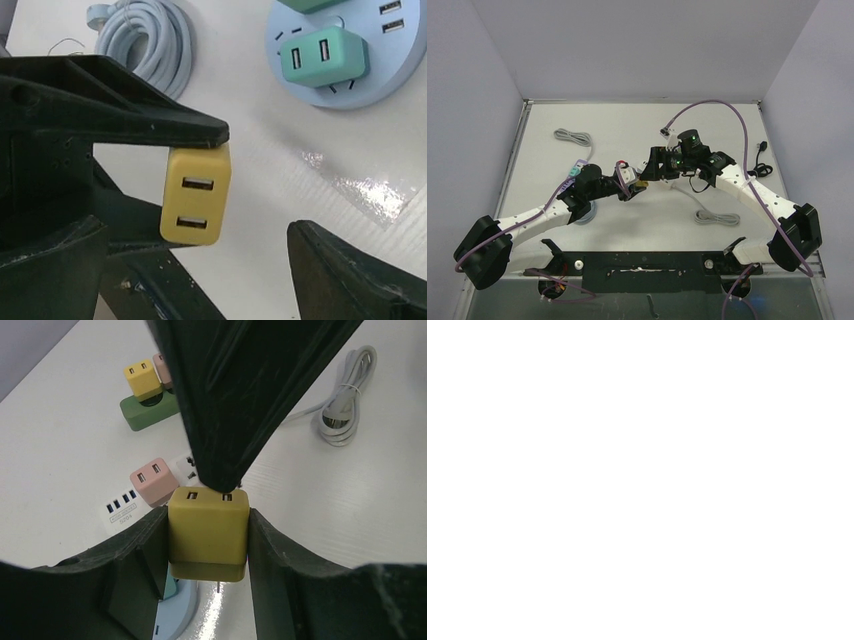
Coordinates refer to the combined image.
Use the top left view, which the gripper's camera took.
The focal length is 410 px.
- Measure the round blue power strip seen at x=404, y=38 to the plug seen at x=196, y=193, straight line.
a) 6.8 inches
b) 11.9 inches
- a
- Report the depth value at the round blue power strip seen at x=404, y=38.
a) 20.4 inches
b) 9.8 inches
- b
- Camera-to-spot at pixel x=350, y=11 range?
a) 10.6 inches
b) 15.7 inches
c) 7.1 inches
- a
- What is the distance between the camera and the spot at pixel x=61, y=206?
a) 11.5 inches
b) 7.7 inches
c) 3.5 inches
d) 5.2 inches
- b
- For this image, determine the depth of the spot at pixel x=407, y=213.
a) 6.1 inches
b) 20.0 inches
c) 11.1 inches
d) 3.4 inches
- c
